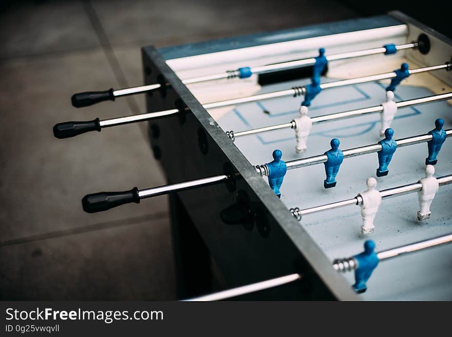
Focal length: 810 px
The black handle at (109, 200) and the point at (417, 36): which of them is farther from the lens? Reply in plain English.
=> Out of the black handle at (109, 200) and the point at (417, 36), the one further from the camera is the point at (417, 36).
Depth of the metal rod at (259, 97) from the viewer? I need it in metres. A rough figure will do. Reply in plain English.
=> The camera is separated from the metal rod at (259, 97) by 1.9 meters.
Of the point at (346, 45) and the white player figure at (370, 205), which one is farther from the camera? Reply in plain English.
=> Between the white player figure at (370, 205) and the point at (346, 45), the object deeper in the scene is the point at (346, 45).
The point at (357, 32) is how far from the camera? I need it in metres. A rough figure will do. Reply in plain English.
=> The scene depth at the point at (357, 32) is 2.2 meters.
how far away is the point at (236, 173) from the camera in this shot
I need it in metres. A rough figure will do. Reply in plain English.
=> The scene depth at the point at (236, 173) is 1.5 meters.
